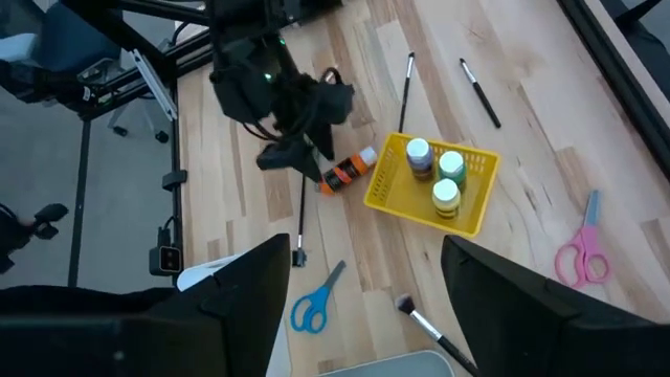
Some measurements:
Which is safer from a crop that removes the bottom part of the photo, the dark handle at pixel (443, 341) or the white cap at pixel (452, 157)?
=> the white cap
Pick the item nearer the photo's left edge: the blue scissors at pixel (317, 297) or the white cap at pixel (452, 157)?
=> the blue scissors
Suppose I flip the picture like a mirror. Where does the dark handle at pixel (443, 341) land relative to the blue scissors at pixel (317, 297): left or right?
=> left
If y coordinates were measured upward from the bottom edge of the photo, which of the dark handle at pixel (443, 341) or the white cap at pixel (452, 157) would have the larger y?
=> the white cap
